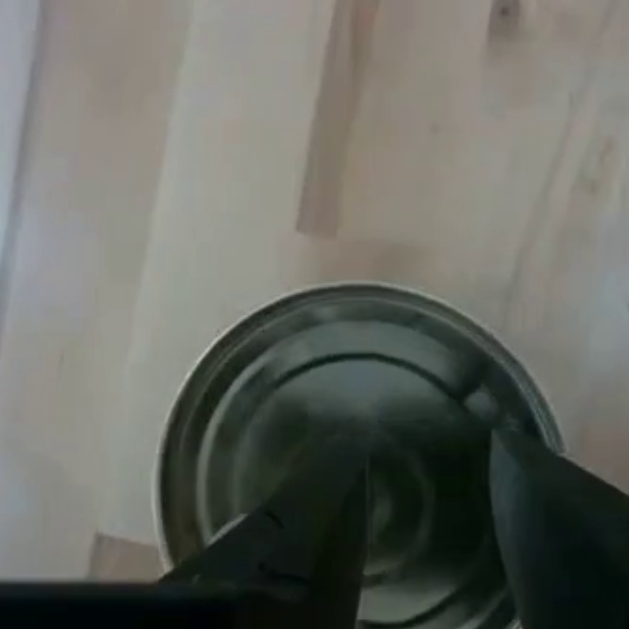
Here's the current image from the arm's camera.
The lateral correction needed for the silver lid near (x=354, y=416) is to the left.
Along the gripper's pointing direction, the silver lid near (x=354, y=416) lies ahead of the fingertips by 0.019 m.
